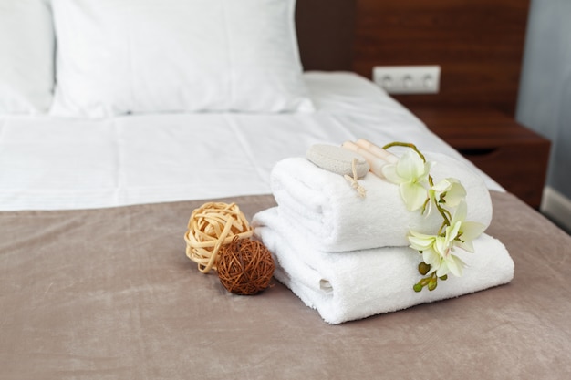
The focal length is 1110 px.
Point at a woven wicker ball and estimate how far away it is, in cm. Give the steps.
Location: (213, 232)
Edges: (191, 259), (236, 205)
Size in pixels = sqrt((236 - 191)^2 + (259 - 205)^2) = 70 px
Physical size: about 10.6 cm
Distance = focal length * physical size / size in pixels = 1110 * 10.6 / 70 = 168.1 cm
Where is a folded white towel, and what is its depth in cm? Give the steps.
Location: (370, 273)
Edges: (277, 266), (509, 281)
Size in pixels = sqrt((509 - 277)^2 + (281 - 266)^2) = 232 px
Physical size: about 33.0 cm
Distance = focal length * physical size / size in pixels = 1110 * 33.0 / 232 = 157.9 cm
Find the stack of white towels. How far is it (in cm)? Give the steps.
Location: (367, 241)
Edges: (252, 224), (509, 255)
Size in pixels = sqrt((509 - 252)^2 + (255 - 224)^2) = 259 px
Physical size: about 36.6 cm
Distance = focal length * physical size / size in pixels = 1110 * 36.6 / 259 = 156.9 cm
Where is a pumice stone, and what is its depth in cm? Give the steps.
Location: (337, 159)
Edges: (307, 150), (368, 169)
Size in pixels = sqrt((368 - 307)^2 + (169 - 150)^2) = 64 px
Physical size: about 9.1 cm
Distance = focal length * physical size / size in pixels = 1110 * 9.1 / 64 = 157.8 cm
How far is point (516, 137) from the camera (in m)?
2.84
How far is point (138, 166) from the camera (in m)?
2.12
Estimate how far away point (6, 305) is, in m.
1.58
